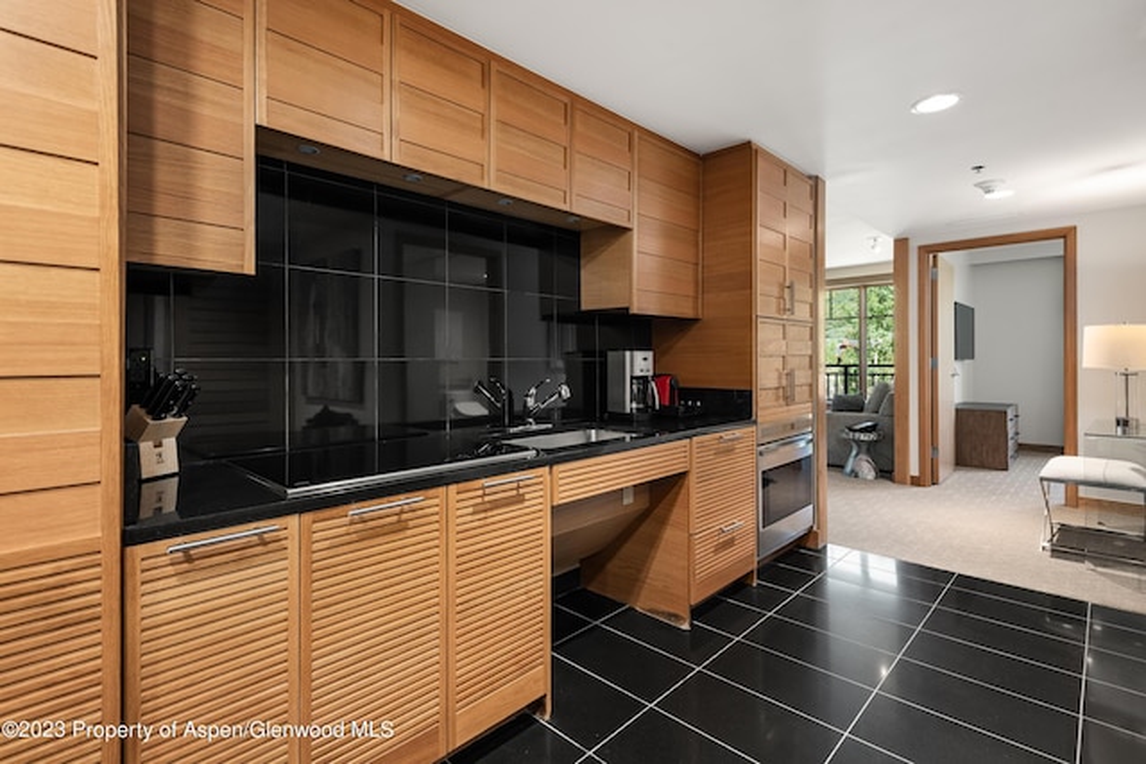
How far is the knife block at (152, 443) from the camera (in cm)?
145.8
